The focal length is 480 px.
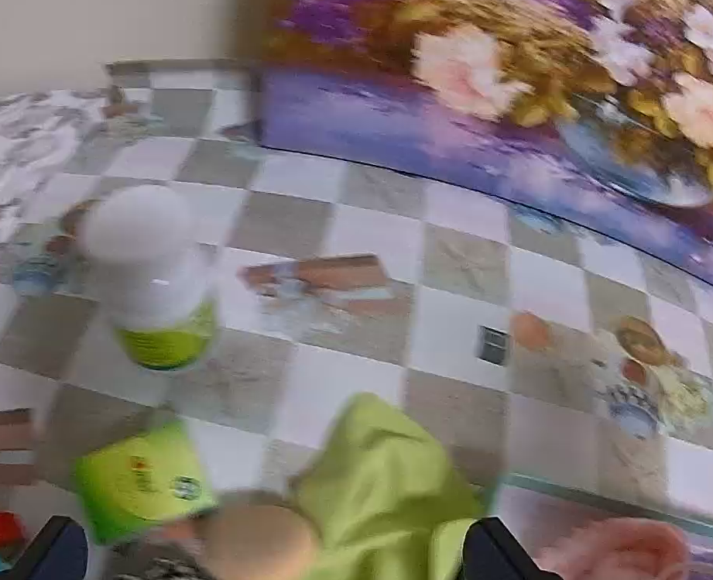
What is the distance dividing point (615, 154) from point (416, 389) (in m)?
0.261

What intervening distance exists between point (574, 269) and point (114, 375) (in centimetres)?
33.7

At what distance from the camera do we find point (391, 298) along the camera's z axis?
12.08 inches

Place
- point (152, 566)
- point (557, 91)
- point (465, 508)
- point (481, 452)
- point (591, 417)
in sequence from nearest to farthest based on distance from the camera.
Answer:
point (152, 566) < point (465, 508) < point (481, 452) < point (591, 417) < point (557, 91)

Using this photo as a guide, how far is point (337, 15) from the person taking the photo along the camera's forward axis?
1.040ft

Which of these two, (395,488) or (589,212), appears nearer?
(395,488)

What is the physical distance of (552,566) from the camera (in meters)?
0.200

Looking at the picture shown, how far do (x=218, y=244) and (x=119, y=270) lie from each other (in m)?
0.142

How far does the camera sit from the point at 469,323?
30.3 centimetres

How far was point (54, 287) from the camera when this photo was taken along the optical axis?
0.283 metres

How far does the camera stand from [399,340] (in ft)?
0.946

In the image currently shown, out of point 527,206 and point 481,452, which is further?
point 527,206

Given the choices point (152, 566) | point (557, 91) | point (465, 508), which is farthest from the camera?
point (557, 91)

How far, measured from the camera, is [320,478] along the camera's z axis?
0.732 ft

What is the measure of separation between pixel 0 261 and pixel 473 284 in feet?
1.162

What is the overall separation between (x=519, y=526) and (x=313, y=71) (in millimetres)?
340

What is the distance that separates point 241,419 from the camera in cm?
24.5

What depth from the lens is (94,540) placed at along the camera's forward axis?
0.190m

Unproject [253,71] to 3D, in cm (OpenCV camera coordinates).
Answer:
(-8.3, -20.1, 39.2)

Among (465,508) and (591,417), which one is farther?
(591,417)

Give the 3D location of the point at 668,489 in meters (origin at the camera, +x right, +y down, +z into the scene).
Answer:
(0.219, 0.116, 0.250)

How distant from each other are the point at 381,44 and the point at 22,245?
31.5 centimetres

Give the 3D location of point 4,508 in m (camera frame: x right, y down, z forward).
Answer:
(-0.195, 0.115, 0.189)
